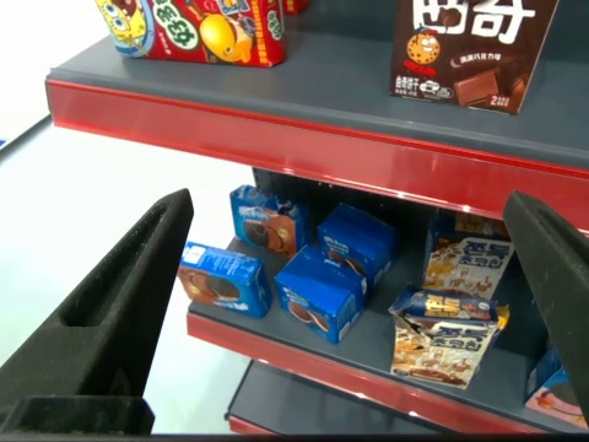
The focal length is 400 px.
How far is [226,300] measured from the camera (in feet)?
1.956

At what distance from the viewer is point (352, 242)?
1.943ft

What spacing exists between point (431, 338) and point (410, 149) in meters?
0.276

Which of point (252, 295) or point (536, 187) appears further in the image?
point (252, 295)

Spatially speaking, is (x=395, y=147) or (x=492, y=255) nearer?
(x=395, y=147)

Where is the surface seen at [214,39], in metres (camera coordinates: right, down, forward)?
(-0.062, -0.141, 0.318)

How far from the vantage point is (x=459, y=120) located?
25.4 cm

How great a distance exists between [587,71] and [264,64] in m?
0.241

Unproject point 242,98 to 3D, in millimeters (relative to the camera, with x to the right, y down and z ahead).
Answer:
(-37, -88, 295)

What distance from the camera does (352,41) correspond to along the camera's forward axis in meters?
0.344

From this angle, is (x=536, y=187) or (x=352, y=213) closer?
(x=536, y=187)

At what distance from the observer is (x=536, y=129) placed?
9.50 inches

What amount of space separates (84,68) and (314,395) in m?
0.789

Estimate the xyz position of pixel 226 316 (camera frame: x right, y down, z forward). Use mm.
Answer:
(-100, 142, 608)

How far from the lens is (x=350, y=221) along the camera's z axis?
2.022 feet

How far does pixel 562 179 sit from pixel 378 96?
0.423 ft

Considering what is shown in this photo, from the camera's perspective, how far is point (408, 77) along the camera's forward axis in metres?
0.267

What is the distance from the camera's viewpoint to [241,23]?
0.304 m

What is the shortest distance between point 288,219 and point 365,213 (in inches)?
4.67

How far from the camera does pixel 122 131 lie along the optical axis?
34.2 cm

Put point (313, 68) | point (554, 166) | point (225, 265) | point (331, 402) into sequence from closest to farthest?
point (554, 166) < point (313, 68) < point (225, 265) < point (331, 402)

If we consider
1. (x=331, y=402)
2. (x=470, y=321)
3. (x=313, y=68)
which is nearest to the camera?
(x=313, y=68)

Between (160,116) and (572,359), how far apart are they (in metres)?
0.307
